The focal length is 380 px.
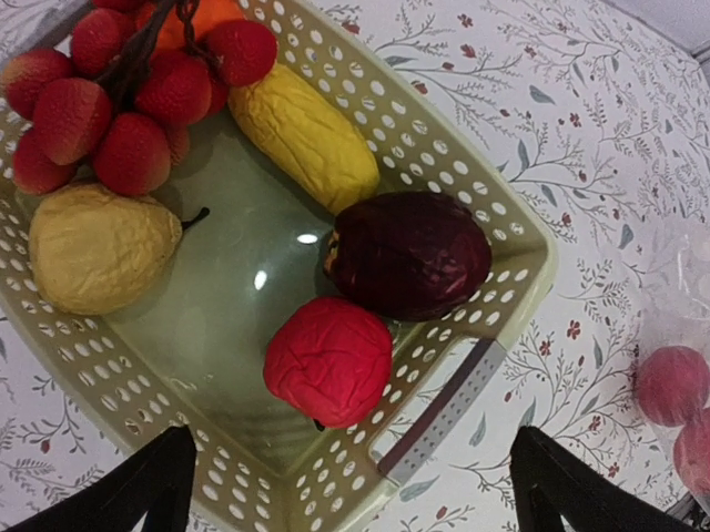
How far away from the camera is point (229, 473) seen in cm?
16.7

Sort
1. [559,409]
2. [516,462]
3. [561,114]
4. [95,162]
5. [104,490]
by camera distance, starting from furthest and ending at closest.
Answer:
[561,114] > [559,409] > [95,162] > [516,462] > [104,490]

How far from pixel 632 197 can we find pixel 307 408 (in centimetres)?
37.3

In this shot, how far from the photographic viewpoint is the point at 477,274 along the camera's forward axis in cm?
18.2

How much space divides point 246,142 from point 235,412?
16.9 cm

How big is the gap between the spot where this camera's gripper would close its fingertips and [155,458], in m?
0.051

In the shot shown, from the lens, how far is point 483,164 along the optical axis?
0.177 meters

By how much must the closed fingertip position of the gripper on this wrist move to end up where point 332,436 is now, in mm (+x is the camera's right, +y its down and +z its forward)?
(-12, 53, 117)

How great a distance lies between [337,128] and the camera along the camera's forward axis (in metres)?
0.199

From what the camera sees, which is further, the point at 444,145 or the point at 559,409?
the point at 559,409

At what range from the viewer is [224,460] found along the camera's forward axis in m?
0.177

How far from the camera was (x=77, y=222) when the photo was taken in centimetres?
13.6

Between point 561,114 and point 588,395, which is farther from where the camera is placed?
point 561,114

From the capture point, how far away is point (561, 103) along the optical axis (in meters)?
0.306

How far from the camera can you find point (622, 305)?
0.964 feet

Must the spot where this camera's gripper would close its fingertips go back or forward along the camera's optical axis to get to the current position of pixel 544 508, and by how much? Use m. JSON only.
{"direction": "back", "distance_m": 0.018}

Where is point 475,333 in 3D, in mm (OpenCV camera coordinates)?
(62, 36, 181)

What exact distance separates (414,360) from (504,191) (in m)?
0.106

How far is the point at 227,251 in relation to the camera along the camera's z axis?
21.9cm

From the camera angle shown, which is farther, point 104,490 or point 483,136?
point 483,136

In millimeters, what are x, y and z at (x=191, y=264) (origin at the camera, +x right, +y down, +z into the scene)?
(-96, 2, 213)

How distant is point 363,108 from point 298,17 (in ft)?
0.209

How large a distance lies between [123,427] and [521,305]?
7.41 inches

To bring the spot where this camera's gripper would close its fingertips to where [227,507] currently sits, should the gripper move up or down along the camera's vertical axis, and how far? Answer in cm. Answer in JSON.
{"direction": "down", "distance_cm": 5.9}

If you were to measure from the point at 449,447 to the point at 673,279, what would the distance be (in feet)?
1.076

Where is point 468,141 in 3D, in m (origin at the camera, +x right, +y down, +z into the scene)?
(0.058, -0.059, 0.175)

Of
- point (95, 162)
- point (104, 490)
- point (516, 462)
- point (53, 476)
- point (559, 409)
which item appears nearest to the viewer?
point (104, 490)
